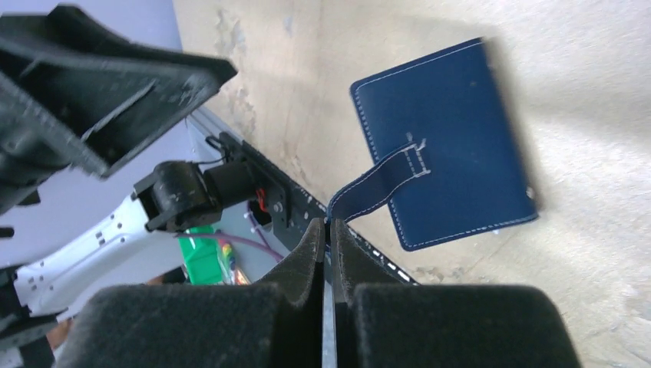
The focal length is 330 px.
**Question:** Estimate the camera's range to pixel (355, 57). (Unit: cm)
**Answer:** 26.0 cm

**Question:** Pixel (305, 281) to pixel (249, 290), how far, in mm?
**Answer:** 45 mm

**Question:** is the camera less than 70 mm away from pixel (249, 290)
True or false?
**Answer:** true

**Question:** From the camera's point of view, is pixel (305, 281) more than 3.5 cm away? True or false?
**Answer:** true

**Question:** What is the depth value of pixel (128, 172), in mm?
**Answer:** 668 mm

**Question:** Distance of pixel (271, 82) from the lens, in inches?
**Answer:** 14.8 in

